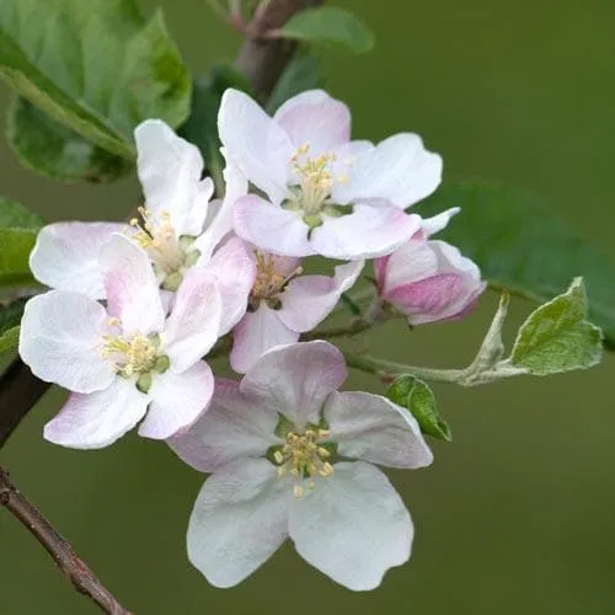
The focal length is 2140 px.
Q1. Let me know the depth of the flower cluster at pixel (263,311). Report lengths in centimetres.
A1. Approximately 30.9 centimetres.

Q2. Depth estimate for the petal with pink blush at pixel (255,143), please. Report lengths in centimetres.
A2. Looks like 32.6 centimetres.

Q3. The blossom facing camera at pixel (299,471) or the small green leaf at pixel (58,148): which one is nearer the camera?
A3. The blossom facing camera is the nearer one.

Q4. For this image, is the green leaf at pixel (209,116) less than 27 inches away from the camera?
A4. yes

